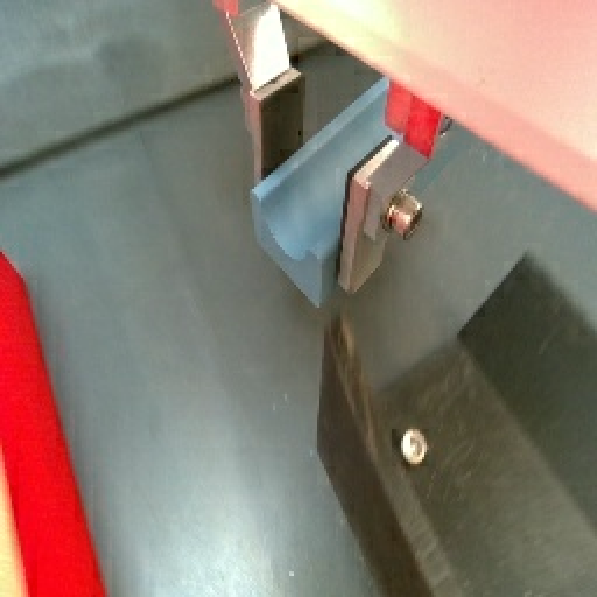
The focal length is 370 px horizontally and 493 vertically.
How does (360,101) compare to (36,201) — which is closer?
(360,101)

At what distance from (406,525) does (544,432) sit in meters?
0.091

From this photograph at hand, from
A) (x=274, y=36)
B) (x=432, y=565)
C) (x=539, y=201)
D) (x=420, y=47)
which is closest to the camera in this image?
(x=420, y=47)

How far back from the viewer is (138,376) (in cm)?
17.2

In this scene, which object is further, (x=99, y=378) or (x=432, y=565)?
(x=99, y=378)

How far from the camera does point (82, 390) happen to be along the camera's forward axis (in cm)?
16.9

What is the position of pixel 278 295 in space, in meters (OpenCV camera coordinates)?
(-0.007, -0.002, 0.191)

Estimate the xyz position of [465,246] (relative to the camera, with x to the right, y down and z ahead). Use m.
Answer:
(0.097, -0.023, 0.202)

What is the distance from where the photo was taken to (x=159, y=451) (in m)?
0.157

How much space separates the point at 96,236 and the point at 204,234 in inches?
2.49

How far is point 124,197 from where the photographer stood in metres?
0.225

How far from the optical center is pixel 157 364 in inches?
6.88

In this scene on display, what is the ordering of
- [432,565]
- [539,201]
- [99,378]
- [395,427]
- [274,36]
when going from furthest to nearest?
[539,201]
[99,378]
[395,427]
[274,36]
[432,565]

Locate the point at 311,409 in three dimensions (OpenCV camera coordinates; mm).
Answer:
(9, 36, 164)

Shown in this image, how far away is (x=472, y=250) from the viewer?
0.659 feet

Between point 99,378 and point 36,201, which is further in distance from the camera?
point 36,201

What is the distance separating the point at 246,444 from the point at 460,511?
0.087 metres

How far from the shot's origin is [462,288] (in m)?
0.190

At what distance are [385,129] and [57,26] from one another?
0.705 ft

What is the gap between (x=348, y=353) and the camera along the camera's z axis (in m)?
0.096

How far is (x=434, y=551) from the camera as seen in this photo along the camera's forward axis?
3.43 inches

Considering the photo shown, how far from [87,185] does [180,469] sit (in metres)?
0.157

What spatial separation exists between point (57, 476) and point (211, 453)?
57mm
